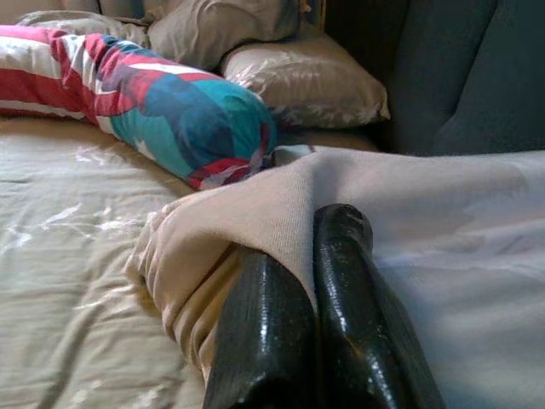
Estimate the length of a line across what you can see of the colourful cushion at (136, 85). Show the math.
Physical span ≈ 19.9 cm
Endpoints: (117, 137), (150, 51)
Span in pixels = √((150 − 117)² + (137 − 51)²) = 92 px
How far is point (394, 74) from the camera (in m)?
0.805
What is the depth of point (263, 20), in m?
0.840
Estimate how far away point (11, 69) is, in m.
0.773
